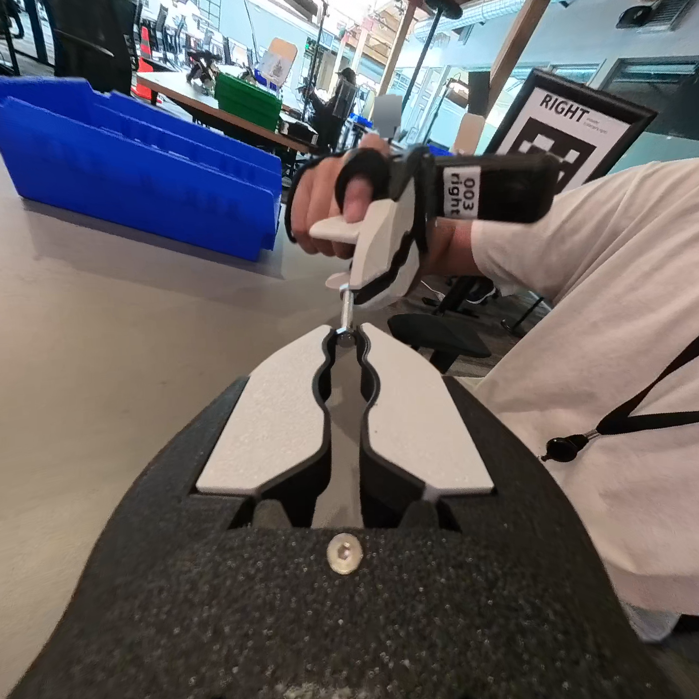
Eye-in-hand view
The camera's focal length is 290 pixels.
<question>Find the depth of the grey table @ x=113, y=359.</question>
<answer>9.2 in</answer>
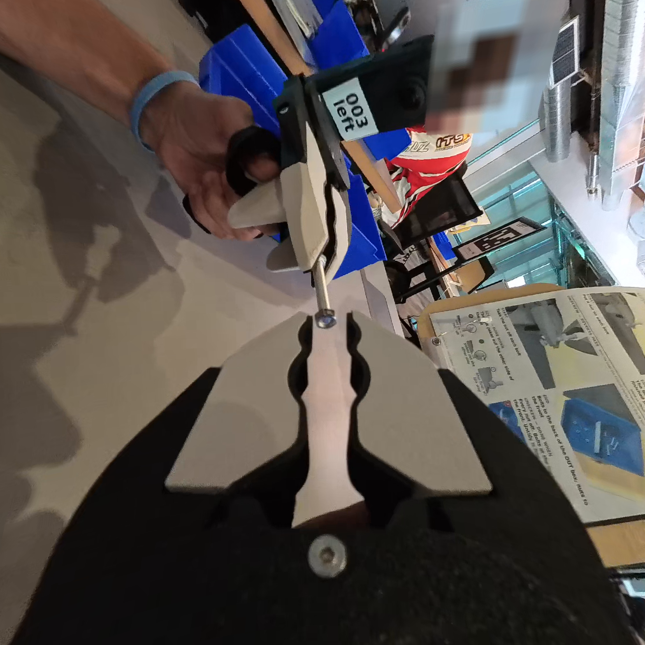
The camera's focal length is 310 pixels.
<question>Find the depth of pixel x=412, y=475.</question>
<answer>2.5 in</answer>
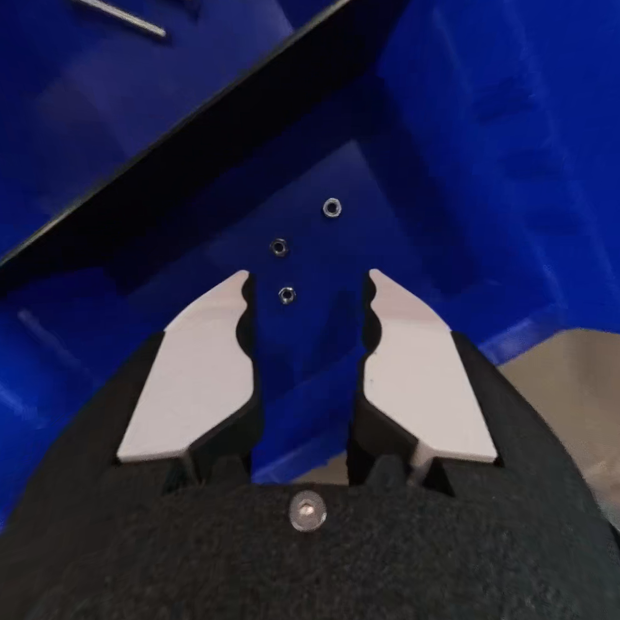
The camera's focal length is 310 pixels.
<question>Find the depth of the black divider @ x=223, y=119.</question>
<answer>3.9 in</answer>
